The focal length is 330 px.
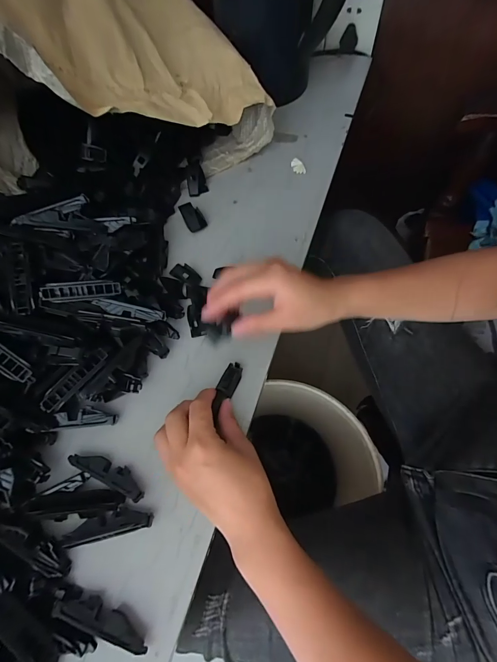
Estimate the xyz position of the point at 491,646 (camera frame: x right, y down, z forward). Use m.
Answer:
(0.251, 0.326, 0.337)

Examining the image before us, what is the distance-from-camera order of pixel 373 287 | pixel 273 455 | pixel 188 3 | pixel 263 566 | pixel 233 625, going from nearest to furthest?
pixel 263 566 → pixel 373 287 → pixel 233 625 → pixel 188 3 → pixel 273 455

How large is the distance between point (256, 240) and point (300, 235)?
5.7cm

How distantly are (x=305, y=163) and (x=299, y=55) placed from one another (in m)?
0.16

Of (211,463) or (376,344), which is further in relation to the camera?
(376,344)

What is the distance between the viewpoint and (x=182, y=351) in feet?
1.19

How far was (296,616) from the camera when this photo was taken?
22.3cm

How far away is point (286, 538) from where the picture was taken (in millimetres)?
253

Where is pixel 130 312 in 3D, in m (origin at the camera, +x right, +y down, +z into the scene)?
(-0.124, -0.020, 0.345)

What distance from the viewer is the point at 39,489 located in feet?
1.00

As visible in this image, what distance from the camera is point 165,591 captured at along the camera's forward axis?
281 millimetres

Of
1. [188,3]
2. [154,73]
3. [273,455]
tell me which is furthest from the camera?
[273,455]

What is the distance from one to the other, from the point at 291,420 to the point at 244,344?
540 millimetres

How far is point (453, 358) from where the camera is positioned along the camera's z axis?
42.4 centimetres

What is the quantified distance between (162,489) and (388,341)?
336 mm

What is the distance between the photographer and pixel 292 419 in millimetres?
831

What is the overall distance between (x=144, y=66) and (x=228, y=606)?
2.072 ft

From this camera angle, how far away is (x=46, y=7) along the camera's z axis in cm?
32.8

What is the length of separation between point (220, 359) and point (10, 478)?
0.702 ft

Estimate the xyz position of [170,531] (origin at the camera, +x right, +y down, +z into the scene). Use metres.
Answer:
(-0.071, 0.183, 0.298)

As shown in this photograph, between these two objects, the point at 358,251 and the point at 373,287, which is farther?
the point at 358,251

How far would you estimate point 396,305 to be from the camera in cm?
33.0
